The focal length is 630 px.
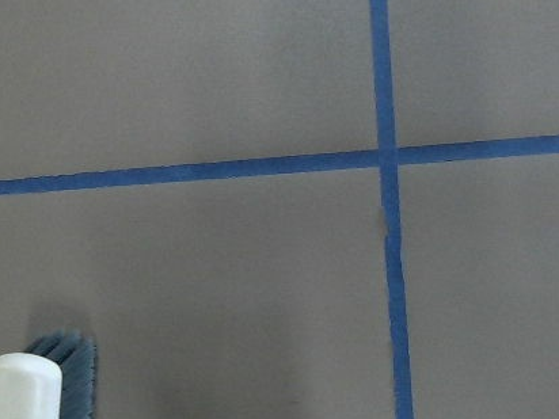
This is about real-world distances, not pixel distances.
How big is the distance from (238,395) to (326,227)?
111 mm

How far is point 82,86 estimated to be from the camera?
15.22 inches

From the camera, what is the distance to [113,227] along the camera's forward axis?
1.240 ft

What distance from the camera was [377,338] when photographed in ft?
1.162

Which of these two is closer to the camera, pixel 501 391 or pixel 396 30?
pixel 501 391

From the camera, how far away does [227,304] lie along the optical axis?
1.202 feet

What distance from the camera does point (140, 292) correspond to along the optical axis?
1.224ft

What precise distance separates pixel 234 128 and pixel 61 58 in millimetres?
116

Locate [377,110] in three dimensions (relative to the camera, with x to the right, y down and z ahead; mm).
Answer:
(56, -57, 364)

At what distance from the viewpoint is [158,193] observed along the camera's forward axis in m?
0.376

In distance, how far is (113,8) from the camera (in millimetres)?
388

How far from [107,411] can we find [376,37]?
10.68 inches

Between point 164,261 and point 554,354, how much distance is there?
22.8cm

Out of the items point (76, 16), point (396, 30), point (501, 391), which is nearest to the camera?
point (501, 391)

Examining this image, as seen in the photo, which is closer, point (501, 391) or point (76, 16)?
point (501, 391)

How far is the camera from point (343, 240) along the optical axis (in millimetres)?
361

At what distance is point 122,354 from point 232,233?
0.098 m

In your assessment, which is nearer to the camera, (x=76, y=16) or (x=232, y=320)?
(x=232, y=320)

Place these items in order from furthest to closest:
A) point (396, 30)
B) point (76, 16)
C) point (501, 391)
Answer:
point (76, 16) > point (396, 30) > point (501, 391)

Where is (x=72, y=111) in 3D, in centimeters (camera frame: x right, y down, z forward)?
(-12.6, -5.9, 38.6)

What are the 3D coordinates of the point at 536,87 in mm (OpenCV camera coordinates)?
(144, -68, 354)

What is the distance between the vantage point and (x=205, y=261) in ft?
1.213

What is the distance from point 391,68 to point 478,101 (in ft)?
0.172
